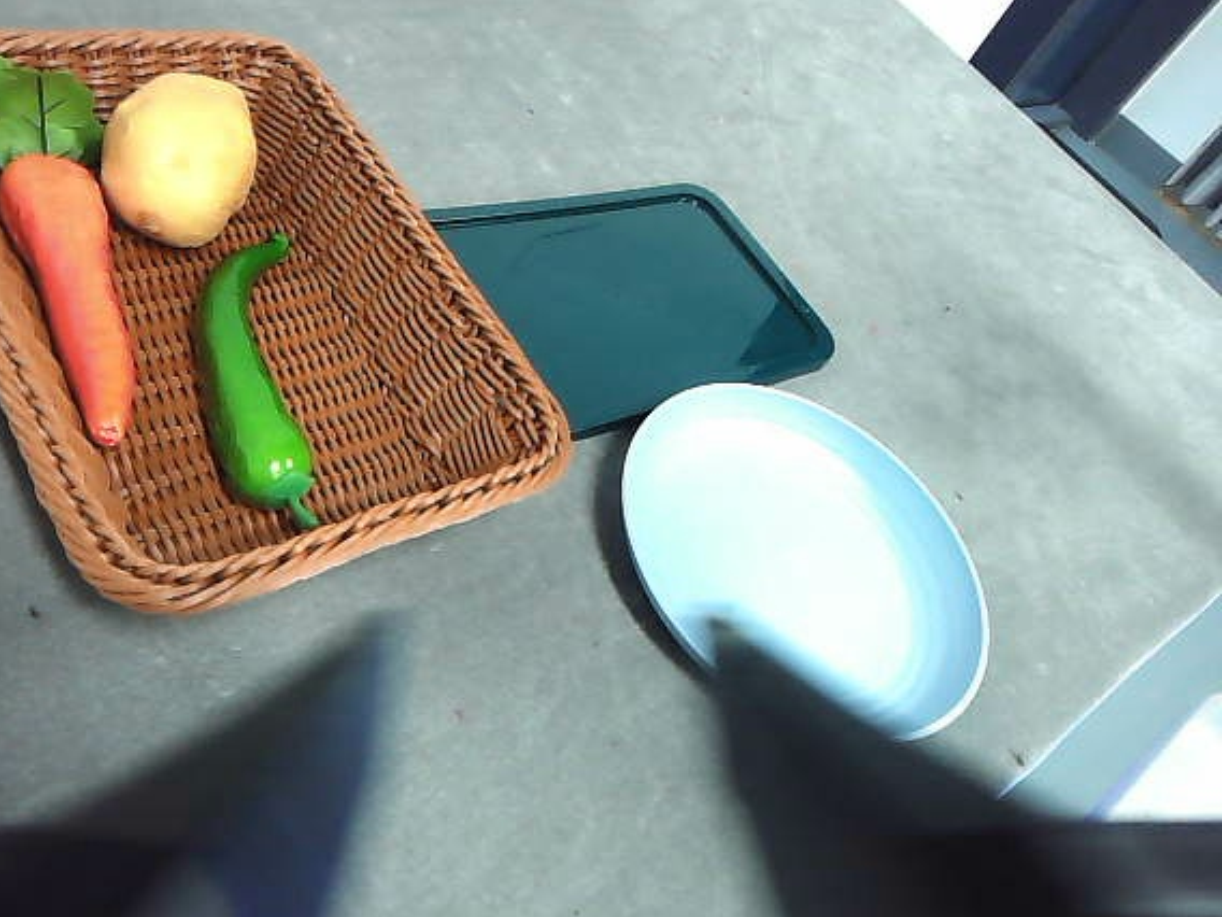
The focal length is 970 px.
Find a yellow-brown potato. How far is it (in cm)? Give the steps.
Location: (179, 158)
Edges: (178, 74), (178, 246)
Span in the image = 246 - 74 = 172 px
True span ≈ 8.1 cm
Depth = focal length * true span / span in the image = 970 * 8.1 / 172 = 45.7 cm
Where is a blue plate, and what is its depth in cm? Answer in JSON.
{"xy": [801, 547], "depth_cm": 50.2}
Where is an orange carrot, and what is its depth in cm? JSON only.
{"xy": [67, 285], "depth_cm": 38.8}
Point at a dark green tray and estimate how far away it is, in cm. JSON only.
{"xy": [629, 300], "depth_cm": 57.3}
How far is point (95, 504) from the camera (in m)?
0.311
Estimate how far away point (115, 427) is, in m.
0.369
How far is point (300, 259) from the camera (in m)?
0.486
